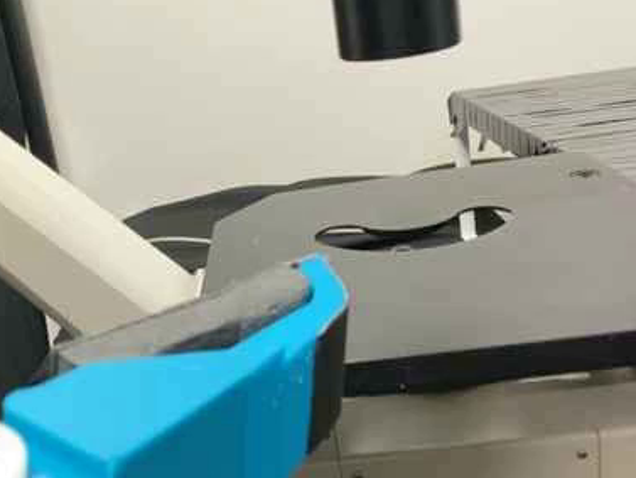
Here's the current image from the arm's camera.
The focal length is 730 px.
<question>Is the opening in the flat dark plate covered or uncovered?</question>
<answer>The opening in the plate is uncovered.</answer>
<question>How far from pixel x=179, y=134 is the black stage at x=538, y=264 (cm)? Number only.</question>
<answer>79.4</answer>
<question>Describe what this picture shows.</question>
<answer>A blue and dark gripper finger is in front of a flat dark stage with a curved cut-out, with a black cylinder above it and a grey ribbed object behind it on the right.</answer>
<question>Depth to pixel x=336, y=203, please. (in cm) Number only.</question>
<answer>37.0</answer>
<question>At what distance from the camera does the black stage at x=538, y=264 appear (cm)? Number only.</question>
<answer>27.7</answer>
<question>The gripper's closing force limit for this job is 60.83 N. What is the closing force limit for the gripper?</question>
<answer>The closing force limit is 60.83 N.</answer>
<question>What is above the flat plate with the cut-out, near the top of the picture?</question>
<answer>A black cylinder is above the plate.</answer>
